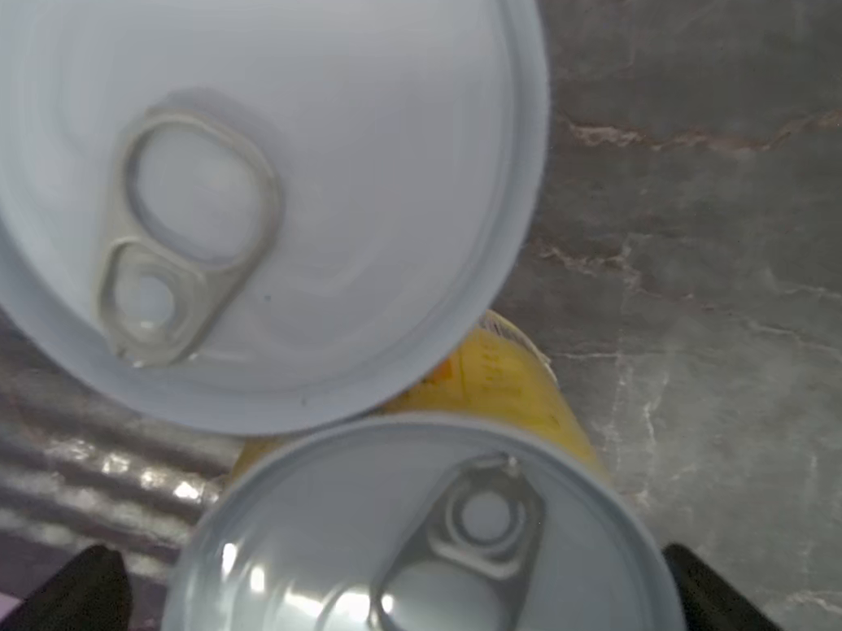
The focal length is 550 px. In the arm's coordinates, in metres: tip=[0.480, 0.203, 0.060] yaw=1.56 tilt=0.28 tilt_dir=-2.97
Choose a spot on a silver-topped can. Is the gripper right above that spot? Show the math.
Silver-topped can: pixel (421, 610)
Going straight down, the gripper lands at: (382, 581)
Offset right in the picture ≈ 0.007 m
Offset up in the picture ≈ 0.010 m (measured parallel to the ground, though from here the point appears below the landing spot)
Picture right, in the arm's axes = (cos(yaw), sin(yaw)) = (cos(1.56), sin(1.56)) = (0.011, 1.000)
Picture up, in the arm's axes = (-sin(yaw), cos(yaw)) = (-1.000, 0.011)
Move = offset right × picture right + offset up × picture up = 0.007 × (0.011, 1.000) + 0.010 × (-1.000, 0.011) = (-0.010, 0.007) m
New position = tip + move = (0.480, 0.203) + (-0.010, 0.007) = (0.470, 0.210) m
Length of the move = √((-0.010)² + 0.007²) = 0.012 m
Lined up (within 0.02 m)? 0.012 < 0.02, so yes
